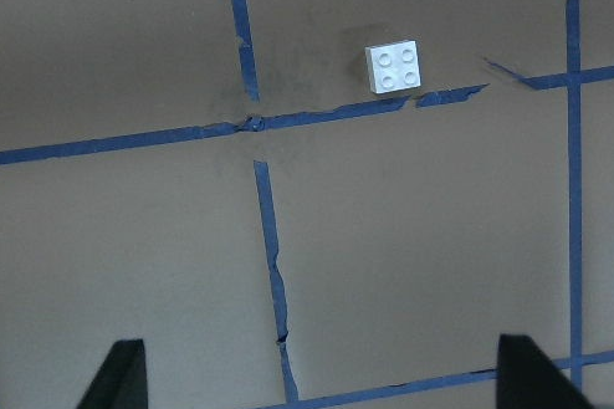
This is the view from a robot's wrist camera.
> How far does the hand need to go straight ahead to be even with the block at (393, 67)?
24.8 centimetres.
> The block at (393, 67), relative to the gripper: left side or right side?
Right.
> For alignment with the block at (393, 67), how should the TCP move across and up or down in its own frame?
Right by 6.8 centimetres and up by 8.8 centimetres.
